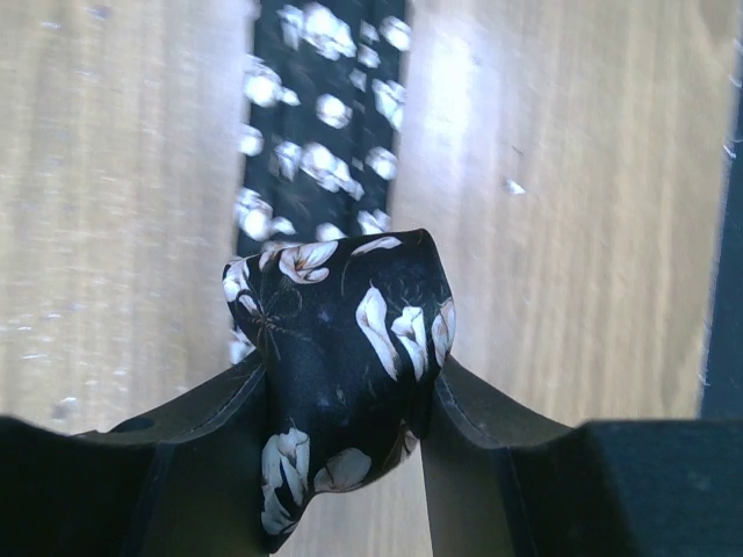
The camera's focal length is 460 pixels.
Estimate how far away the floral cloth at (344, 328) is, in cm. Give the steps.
Actual size ≈ 5.6 cm
Endpoints: (330, 241), (369, 483)
Apparent size = sqrt((369 - 330)^2 + (483 - 241)^2) = 245 px
Distance from the camera = focal length * actual size / apparent size = 460 * 5.6 / 245 = 10.5 cm
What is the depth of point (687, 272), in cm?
22.9
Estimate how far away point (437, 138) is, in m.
0.209
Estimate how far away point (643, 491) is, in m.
0.030
